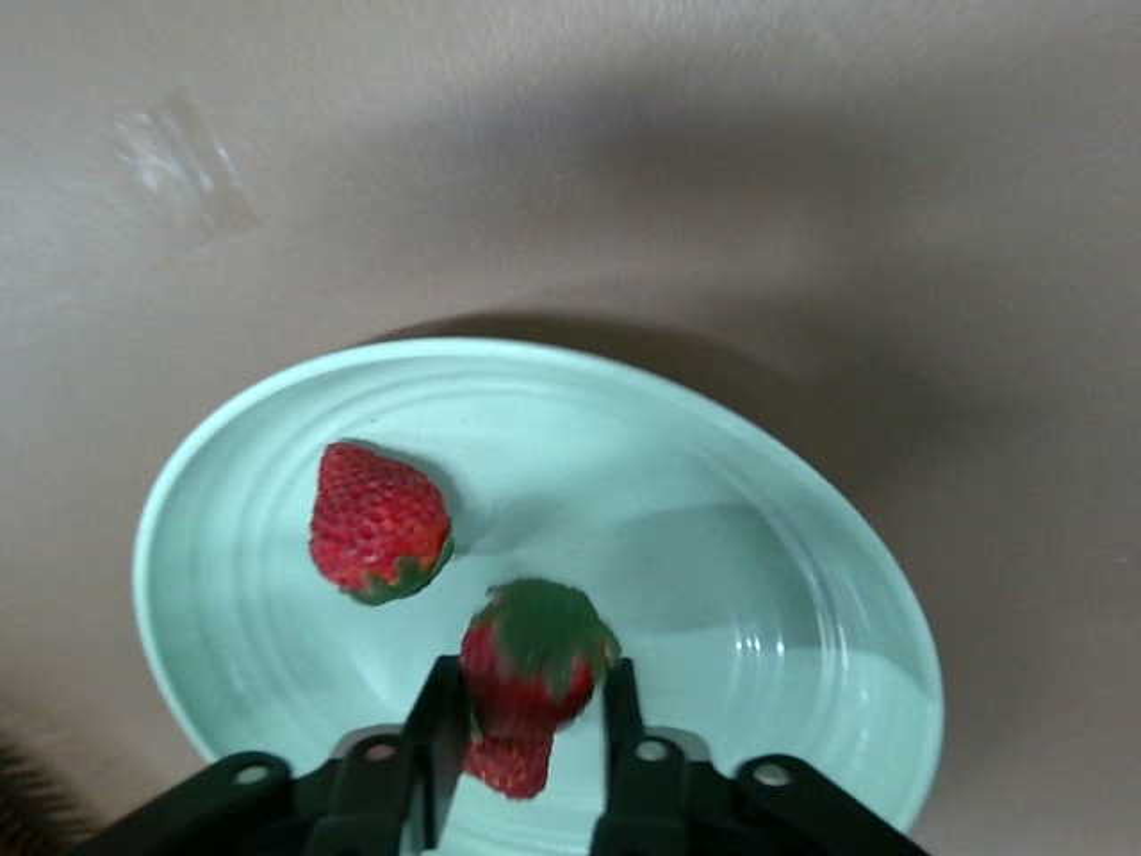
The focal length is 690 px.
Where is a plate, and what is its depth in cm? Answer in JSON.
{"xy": [771, 625], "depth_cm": 16.8}
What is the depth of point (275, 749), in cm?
20.4
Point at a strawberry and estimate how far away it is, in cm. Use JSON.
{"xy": [382, 525], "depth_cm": 15.3}
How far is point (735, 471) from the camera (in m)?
0.147
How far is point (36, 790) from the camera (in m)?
0.271
